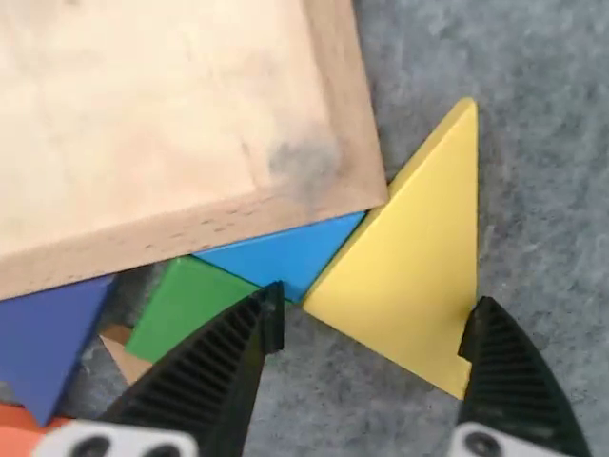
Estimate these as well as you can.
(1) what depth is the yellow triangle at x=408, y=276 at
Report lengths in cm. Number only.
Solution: 12
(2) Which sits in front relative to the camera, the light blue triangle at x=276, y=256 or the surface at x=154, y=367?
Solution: surface at x=154, y=367
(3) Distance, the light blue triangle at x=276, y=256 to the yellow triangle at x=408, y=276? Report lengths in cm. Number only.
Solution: 4
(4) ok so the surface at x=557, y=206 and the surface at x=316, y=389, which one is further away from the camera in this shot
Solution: surface at x=316, y=389
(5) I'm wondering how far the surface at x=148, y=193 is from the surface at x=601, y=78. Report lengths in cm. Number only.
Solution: 13
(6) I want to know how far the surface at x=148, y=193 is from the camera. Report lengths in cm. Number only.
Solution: 11
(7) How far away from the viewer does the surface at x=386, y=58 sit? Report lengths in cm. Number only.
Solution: 11
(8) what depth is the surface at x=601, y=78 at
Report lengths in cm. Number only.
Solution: 12
